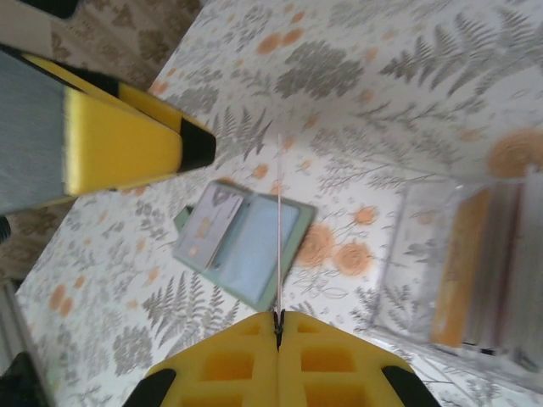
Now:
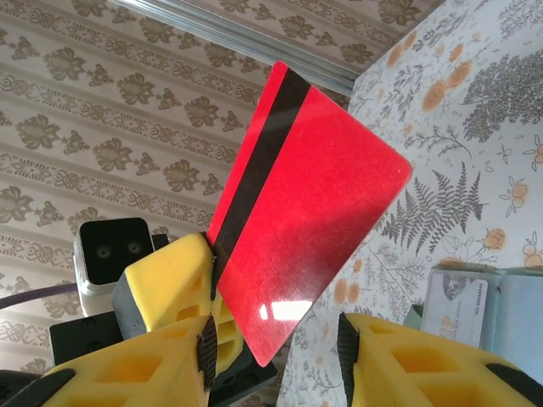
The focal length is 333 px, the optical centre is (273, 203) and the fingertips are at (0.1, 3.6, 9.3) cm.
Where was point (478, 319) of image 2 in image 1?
[227, 222]
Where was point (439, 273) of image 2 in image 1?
[215, 185]
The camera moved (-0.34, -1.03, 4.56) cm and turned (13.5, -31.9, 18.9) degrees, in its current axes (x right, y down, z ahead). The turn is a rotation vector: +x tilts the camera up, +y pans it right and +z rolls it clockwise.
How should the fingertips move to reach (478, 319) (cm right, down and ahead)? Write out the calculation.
In image 1: (227, 222)
Lens distortion: small, but the shift is too small to rely on once the turn is undone
Depth: about 25.8 cm
Right of the camera: about 16.1 cm
Down from the camera: about 9.1 cm
Offset = (right, down, depth) - fingertips = (16.1, 9.1, 25.8) - (0.1, 3.6, 9.3) = (16.0, 5.5, 16.5) cm
Between the fingers? no
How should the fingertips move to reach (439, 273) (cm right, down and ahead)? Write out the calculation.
In image 1: (215, 185)
Lens distortion: small, but the shift is too small to rely on once the turn is undone
Depth: about 30.7 cm
Right of the camera: about 15.5 cm
Down from the camera: about 6.6 cm
Offset = (right, down, depth) - fingertips = (15.5, 6.6, 30.7) - (0.1, 3.6, 9.3) = (15.4, 3.0, 21.4) cm
Between the fingers? no
